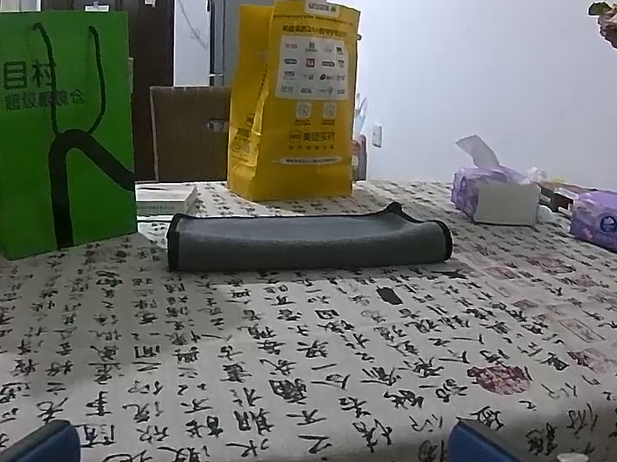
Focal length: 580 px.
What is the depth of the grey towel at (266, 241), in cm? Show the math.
True span ≈ 30.1 cm
Edge pixels: (166, 247), (450, 231)
Span in pixels = √((450 − 166)² + (247 − 231)²) = 284 px
Depth = focal length × true span ÷ span in pixels = 580 × 30.1 ÷ 284 = 61.5 cm
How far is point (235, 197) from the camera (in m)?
0.904
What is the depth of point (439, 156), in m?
1.814
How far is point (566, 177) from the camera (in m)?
1.180
